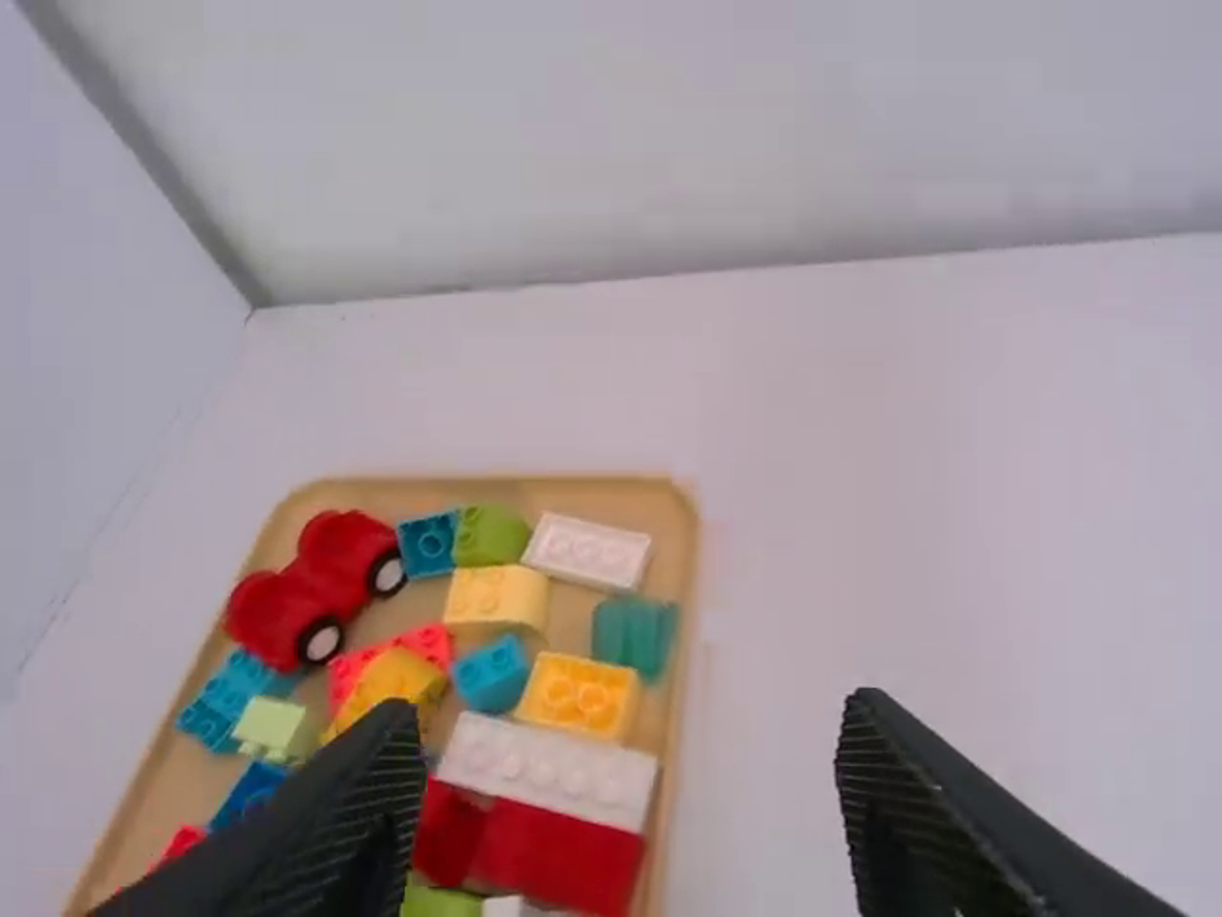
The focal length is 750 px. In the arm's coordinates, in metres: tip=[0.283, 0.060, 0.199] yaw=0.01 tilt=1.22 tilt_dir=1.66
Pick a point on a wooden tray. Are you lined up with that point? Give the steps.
Wooden tray: pixel (669, 501)
Spot straight below the gripper: below the picture
Gap right in the picture ≈ -0.026 m
Gap up in the picture ≈ 0.229 m
Picture right, in the arm's axes = (cos(yaw), sin(yaw)) = (cos(0.01), sin(0.01)) = (1.000, 0.010)
Picture up, in the arm's axes = (-sin(yaw), cos(yaw)) = (-0.010, 1.000)
Move = gap right × picture right + gap up × picture up = -0.026 × (1.000, 0.010) + 0.229 × (-0.010, 1.000) = (-0.028, 0.229) m
Target = tip + move = (0.283, 0.060) + (-0.028, 0.229) = (0.255, 0.289) m
Distance to move = √((-0.028)² + 0.229²) = 0.231 m
Lined up (within 0.02 m)? 0.231 ≥ 0.02, so no
